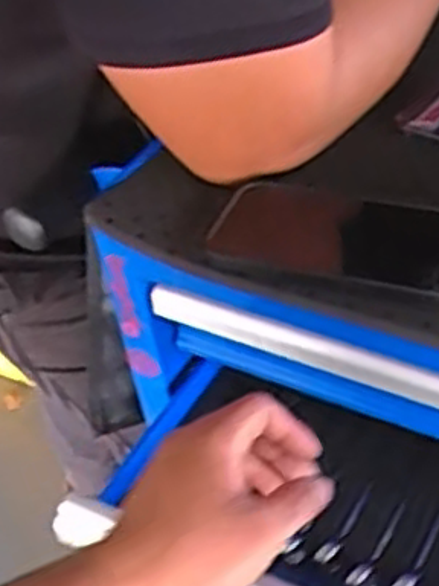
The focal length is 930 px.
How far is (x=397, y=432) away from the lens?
2.107ft

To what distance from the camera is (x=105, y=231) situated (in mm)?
576

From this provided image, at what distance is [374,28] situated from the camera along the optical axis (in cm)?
61.8

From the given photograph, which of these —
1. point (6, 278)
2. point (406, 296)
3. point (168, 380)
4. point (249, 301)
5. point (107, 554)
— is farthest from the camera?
point (6, 278)

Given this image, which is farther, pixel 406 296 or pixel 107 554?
pixel 406 296

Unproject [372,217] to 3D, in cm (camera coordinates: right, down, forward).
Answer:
(11.1, -5.4, 66.7)

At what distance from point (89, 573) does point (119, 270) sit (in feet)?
0.771

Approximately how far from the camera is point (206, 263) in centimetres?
54.2

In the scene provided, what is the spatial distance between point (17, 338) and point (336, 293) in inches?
18.55

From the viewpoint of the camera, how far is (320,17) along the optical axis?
1.715 ft

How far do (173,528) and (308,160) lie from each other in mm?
286

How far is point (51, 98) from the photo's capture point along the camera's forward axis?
0.646m

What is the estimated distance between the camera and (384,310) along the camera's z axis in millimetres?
499

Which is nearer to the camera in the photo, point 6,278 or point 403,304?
point 403,304

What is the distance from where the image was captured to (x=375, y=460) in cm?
63.0

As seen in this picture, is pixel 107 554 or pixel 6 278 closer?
pixel 107 554

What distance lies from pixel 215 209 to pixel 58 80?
0.144 metres

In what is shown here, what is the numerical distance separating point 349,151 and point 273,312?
148 millimetres

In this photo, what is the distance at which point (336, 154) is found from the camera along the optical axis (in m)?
0.630

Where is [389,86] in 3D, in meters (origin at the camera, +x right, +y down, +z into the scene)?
(0.118, -0.143, 0.646)

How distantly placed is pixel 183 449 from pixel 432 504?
211 mm

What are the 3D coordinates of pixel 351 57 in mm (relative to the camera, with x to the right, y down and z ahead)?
(83, -147, 588)

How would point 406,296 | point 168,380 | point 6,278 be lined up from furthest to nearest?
point 6,278 > point 168,380 > point 406,296
